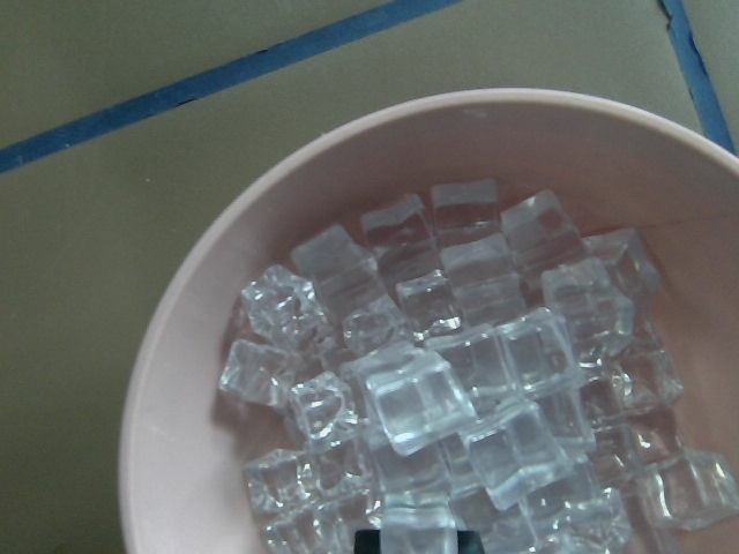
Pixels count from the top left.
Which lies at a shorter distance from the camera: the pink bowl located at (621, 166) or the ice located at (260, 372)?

Of the two, the pink bowl located at (621, 166) and the ice located at (260, 372), the one nearest the camera is the pink bowl.

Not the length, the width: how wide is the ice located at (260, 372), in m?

Edge to edge, the ice located at (260, 372) spans 0.023 metres.

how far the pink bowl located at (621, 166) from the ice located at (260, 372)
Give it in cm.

Between the pink bowl located at (621, 166) and the ice located at (260, 372), the distance is 13.0 centimetres.

